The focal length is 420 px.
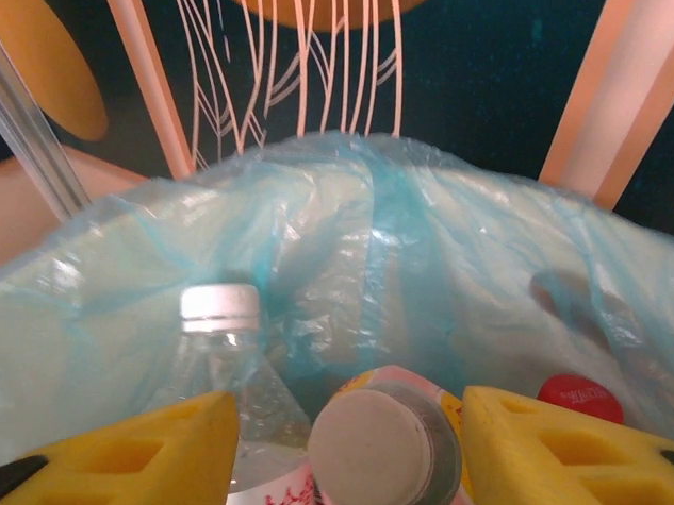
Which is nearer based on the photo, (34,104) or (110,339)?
(110,339)

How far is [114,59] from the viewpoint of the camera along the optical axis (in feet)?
1.240

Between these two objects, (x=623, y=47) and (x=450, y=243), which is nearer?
(x=450, y=243)

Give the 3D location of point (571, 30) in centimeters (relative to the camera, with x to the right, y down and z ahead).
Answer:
(10.8, -10.3, 19.3)

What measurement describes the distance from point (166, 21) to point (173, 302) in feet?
0.836

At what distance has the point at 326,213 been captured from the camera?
168mm

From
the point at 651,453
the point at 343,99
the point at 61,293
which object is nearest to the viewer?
the point at 651,453

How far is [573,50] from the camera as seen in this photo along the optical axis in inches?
7.77

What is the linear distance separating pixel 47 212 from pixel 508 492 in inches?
27.46

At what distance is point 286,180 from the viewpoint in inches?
6.30

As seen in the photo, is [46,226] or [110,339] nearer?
[110,339]

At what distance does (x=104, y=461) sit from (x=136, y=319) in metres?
0.101

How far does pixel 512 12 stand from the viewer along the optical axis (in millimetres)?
200

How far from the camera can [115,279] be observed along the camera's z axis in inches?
5.97

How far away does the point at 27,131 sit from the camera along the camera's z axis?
0.526 m

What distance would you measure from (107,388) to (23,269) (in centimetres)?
5.5

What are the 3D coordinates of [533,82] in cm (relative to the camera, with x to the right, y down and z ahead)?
(10.1, -8.8, 21.5)

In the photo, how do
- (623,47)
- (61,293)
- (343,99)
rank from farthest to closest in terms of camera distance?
(343,99)
(623,47)
(61,293)

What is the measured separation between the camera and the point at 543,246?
0.480 feet

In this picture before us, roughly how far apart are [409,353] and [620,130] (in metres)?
0.154

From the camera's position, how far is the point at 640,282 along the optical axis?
0.127 m

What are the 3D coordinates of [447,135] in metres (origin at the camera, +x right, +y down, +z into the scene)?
(0.068, -0.072, 0.259)

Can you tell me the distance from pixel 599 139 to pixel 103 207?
23.4 cm
